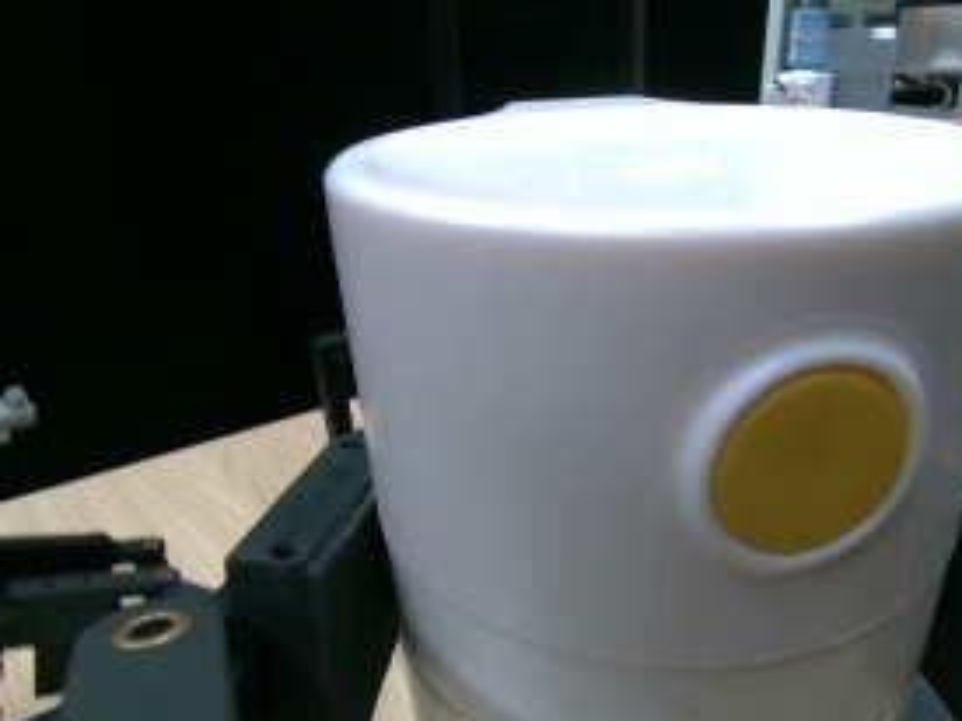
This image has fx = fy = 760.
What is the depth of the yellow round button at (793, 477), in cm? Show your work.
Real size: about 1.4 cm
Edges: (736, 535), (889, 382)
Size in the image = sqrt((889 - 736)^2 + (535 - 382)^2) = 216 px
Distance from the camera = focal length * real size / size in the image = 760 * 1.4 / 216 = 4.9 cm
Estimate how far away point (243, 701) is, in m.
0.067
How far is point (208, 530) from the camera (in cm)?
45.3
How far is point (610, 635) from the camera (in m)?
0.056
